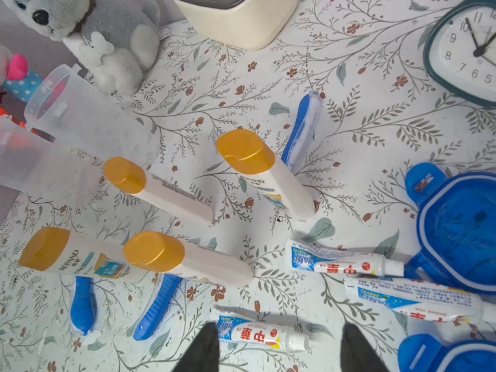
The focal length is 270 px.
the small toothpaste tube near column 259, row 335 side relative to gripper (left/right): left
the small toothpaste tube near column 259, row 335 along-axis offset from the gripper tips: 3.6 inches
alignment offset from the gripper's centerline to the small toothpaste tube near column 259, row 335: left by 0.7 inches, down by 4.8 inches
